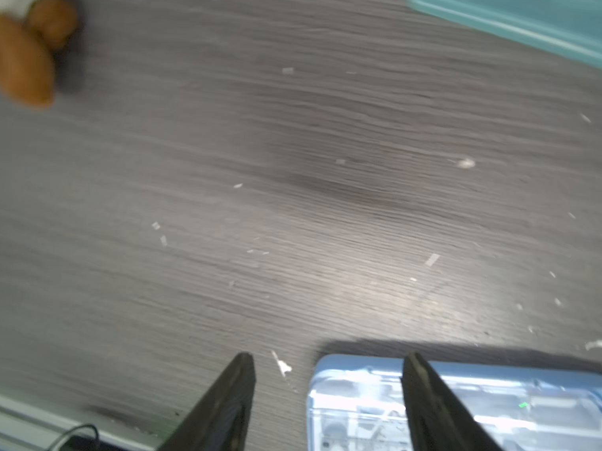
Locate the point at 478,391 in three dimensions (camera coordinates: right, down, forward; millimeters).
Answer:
(107, 93, 153)

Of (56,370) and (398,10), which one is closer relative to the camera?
(398,10)

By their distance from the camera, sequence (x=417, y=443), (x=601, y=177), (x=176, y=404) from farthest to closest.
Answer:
1. (x=176, y=404)
2. (x=601, y=177)
3. (x=417, y=443)

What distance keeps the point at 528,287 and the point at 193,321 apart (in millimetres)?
221

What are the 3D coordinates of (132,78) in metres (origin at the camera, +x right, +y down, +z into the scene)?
(-0.105, -0.087, 0.173)

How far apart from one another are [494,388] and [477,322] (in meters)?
0.035

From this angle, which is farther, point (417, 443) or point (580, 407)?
point (580, 407)

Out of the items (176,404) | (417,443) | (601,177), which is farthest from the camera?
(176,404)

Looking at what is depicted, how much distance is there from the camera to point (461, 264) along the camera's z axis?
0.509 feet

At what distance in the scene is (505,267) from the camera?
150mm

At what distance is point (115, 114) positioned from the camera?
0.591 ft

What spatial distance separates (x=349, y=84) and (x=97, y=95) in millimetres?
162

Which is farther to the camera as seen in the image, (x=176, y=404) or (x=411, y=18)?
(x=176, y=404)

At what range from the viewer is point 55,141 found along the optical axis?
0.635 ft

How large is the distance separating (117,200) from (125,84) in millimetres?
72

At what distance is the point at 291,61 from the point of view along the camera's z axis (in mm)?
151

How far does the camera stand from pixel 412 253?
160mm

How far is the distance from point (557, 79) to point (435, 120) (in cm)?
6.1

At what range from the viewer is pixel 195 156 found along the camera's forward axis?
0.175 m

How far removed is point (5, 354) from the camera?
0.801 feet

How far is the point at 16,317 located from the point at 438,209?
1.082 ft

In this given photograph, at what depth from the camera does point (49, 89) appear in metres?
0.170

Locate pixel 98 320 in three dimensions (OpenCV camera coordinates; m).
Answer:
(-0.155, 0.068, 0.218)
